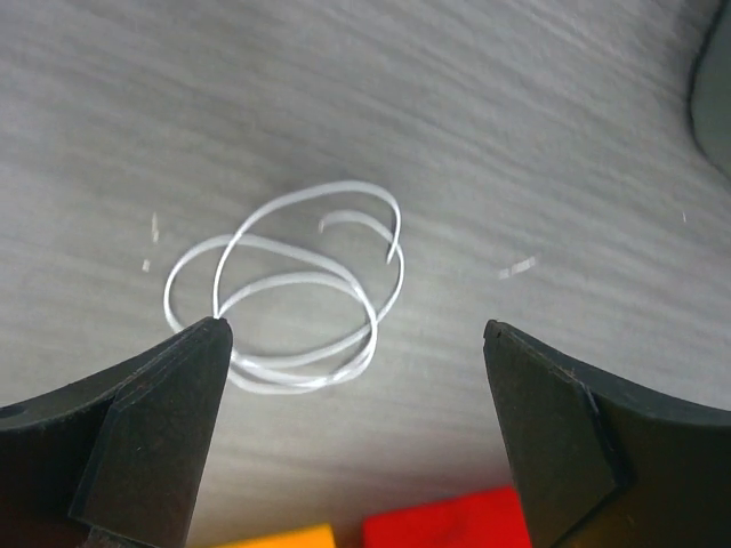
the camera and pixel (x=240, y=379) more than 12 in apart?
No
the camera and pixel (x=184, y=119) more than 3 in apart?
Yes
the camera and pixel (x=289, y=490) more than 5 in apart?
Yes
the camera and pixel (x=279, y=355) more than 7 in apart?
Yes
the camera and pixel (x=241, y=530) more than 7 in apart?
Yes
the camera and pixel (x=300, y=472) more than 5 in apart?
Yes
